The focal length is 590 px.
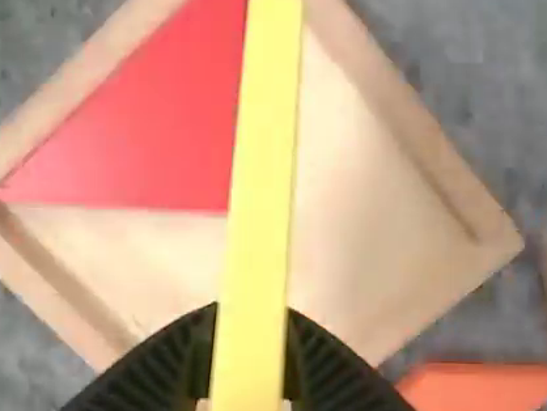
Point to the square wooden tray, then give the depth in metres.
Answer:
(378, 224), 0.180 metres

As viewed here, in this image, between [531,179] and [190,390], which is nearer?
[190,390]

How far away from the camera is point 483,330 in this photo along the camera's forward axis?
0.192 metres

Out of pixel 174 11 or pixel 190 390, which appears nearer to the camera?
pixel 190 390

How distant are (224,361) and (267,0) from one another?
0.076 meters

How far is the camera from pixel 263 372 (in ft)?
0.345

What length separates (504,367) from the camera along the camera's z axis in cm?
19.1

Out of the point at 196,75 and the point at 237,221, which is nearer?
the point at 237,221

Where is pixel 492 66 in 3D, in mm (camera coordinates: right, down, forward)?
(64, -40, 176)

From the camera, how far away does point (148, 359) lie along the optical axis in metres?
0.107

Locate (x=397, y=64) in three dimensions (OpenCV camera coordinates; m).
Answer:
(0.036, -0.041, 0.175)

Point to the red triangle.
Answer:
(157, 114)

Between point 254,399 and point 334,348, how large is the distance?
0.062ft

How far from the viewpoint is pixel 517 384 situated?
0.614 ft

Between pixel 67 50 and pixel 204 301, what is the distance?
8.5 cm

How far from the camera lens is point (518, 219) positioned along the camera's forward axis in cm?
18.5

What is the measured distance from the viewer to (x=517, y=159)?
18.1 cm

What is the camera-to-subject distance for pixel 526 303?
191mm

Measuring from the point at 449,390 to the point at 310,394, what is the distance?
0.103 metres
